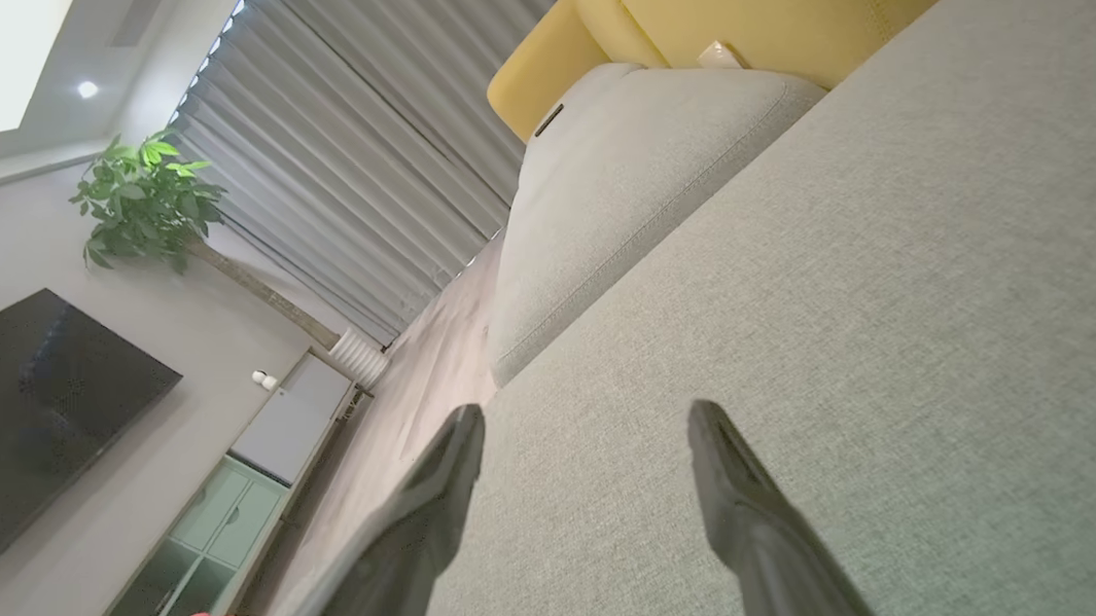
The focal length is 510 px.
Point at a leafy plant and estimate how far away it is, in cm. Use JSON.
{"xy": [141, 198], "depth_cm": 276.5}
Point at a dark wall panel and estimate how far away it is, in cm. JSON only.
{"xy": [22, 409], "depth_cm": 197.9}
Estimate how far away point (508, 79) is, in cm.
260.9
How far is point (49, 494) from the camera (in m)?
1.890
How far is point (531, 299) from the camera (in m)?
0.702
